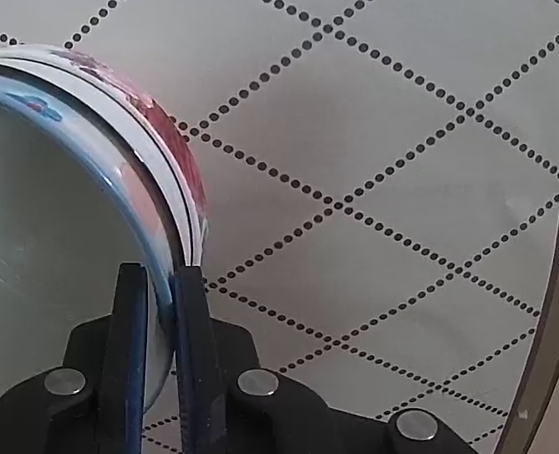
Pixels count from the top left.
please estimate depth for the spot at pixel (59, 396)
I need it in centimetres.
7.3 centimetres.
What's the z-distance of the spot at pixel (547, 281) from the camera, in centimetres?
21.5 centimetres.
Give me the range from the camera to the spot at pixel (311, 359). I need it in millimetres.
235 millimetres.
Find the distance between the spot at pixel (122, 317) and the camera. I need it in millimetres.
96 millimetres.
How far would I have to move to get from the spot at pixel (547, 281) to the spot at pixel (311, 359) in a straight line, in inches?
4.5 inches.
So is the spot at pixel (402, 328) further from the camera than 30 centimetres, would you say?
No.
